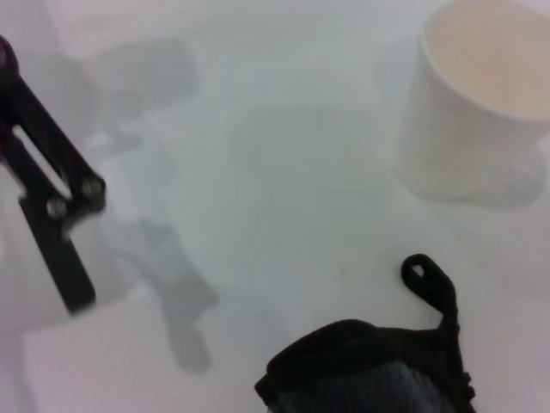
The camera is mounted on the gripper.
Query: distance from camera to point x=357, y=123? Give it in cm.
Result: 31.8cm
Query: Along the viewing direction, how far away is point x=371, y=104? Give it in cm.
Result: 32.6cm
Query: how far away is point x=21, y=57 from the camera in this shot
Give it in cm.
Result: 31.3cm
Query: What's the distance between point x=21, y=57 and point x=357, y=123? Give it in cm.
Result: 20.4cm
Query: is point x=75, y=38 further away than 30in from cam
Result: No
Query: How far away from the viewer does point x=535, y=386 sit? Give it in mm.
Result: 250mm
